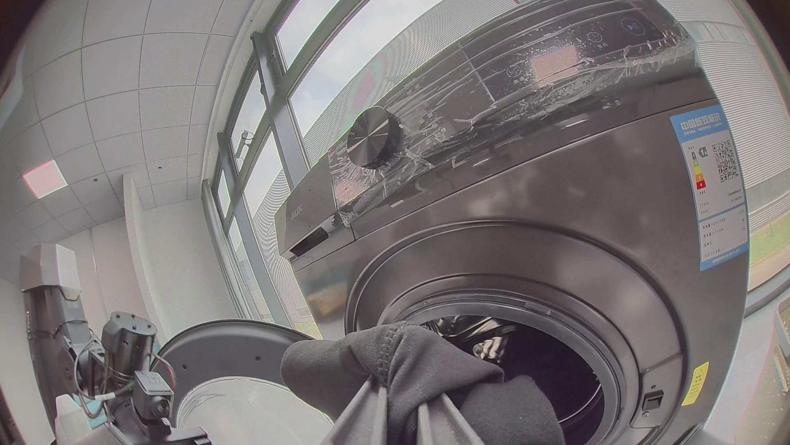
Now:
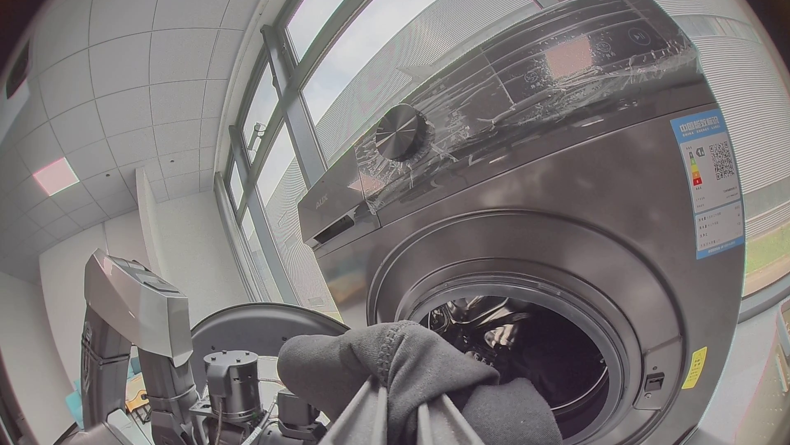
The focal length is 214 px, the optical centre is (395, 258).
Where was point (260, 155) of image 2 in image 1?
[248, 163]
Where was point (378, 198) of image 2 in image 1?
[351, 210]
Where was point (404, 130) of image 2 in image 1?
[376, 134]
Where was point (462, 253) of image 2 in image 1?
[441, 268]
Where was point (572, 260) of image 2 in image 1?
[564, 275]
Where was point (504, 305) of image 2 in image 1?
[492, 319]
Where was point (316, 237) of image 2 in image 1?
[292, 250]
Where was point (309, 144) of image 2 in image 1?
[296, 153]
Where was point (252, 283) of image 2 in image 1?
[239, 295]
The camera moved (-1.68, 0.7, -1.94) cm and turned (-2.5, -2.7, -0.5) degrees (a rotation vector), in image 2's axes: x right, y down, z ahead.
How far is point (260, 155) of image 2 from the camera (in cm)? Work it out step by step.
In image 1: (248, 163)
Lens distortion: too large to triangulate
Estimated depth ≈ 191.2 cm
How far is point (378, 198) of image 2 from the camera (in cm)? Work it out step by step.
In image 1: (351, 210)
Lens distortion: small
Without the rotation = (351, 210) rotated by (2.5, 2.7, 0.5) degrees = (361, 200)
Disparity in x = 361 - 378 = -17 px
Pixels from centre = 361 - 395 = -34 px
Depth = (focal length × move right - pixels from centre × move ahead) / disparity = (214 × (-1.68) - (-34) × (-1.94)) / (-17) = (-359.52 - 65.96) / (-17) = -425.48 / (-17) = 25.0 cm
